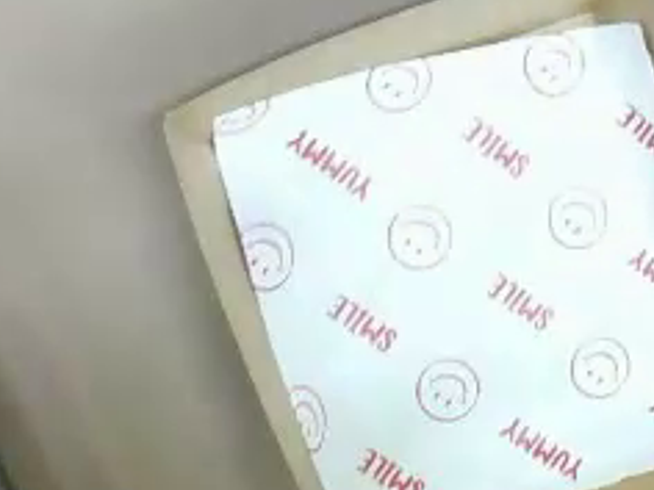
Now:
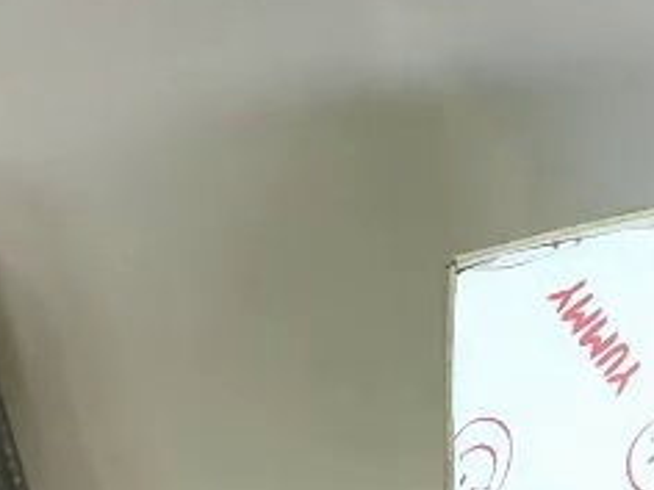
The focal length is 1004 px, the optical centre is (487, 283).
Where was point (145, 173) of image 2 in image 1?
[136, 130]
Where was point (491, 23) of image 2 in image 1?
out of view
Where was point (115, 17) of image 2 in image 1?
out of view
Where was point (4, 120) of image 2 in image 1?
out of view
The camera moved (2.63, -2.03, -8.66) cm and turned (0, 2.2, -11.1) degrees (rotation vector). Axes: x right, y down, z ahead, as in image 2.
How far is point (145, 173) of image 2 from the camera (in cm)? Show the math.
Same point in image 1: (136, 130)
Lens distortion: too large to triangulate
Depth ~ 33.9 cm
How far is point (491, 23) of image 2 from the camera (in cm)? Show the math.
Same point in image 1: out of view, so can't triangulate
Depth ~ 35.5 cm
